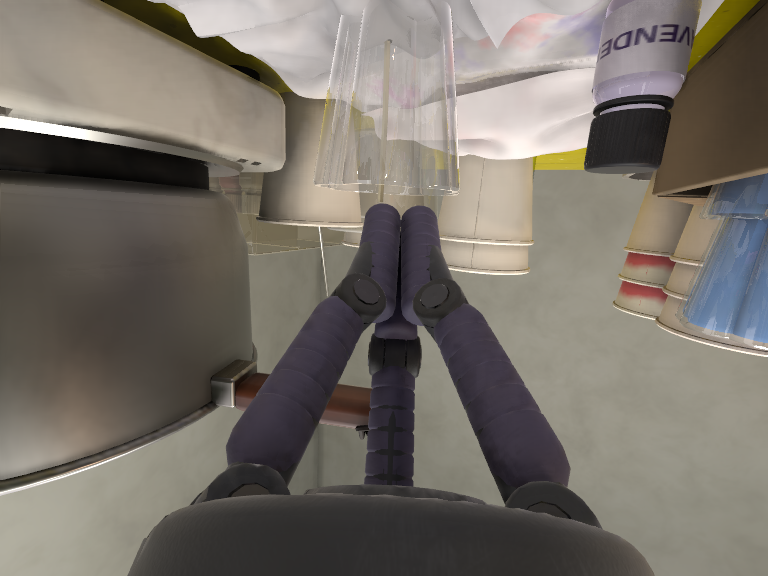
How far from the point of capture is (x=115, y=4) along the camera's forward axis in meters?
0.124

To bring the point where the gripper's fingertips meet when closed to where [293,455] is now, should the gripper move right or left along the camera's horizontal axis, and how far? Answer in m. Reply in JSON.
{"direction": "left", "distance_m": 0.022}

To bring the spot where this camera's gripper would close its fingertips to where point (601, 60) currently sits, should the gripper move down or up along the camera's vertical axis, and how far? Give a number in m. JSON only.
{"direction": "up", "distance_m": 0.053}

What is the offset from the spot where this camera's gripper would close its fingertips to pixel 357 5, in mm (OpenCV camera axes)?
(-13, -63, -31)

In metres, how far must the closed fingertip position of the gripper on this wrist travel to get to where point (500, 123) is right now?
0.095

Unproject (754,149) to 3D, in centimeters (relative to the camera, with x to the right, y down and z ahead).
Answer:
(10.2, -3.8, 9.4)

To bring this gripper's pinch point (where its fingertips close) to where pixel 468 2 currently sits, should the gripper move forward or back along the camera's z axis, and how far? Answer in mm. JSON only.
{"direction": "back", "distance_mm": 28}

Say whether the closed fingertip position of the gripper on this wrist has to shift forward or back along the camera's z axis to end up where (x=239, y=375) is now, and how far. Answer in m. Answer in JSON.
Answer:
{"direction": "forward", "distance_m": 0.032}

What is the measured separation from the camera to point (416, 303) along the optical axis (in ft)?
0.303

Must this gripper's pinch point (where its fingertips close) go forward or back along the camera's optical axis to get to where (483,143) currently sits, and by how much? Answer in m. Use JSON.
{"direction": "forward", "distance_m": 0.066}

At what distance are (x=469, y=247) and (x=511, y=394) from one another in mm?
186

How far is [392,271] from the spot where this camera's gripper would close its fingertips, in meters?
0.027

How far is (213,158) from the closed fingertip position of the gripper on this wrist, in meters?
0.092

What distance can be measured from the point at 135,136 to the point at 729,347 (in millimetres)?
310

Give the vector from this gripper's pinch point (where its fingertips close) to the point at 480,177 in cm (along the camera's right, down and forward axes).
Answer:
(6.0, -5.9, 10.6)

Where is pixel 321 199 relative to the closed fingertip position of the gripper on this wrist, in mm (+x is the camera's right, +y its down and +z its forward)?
(-45, -38, 84)

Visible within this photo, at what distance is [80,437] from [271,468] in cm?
11.0

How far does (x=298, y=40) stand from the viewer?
0.397 feet

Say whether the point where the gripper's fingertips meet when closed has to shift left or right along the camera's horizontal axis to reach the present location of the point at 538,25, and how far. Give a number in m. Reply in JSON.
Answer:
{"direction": "right", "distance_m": 0.045}

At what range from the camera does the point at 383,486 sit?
54 millimetres
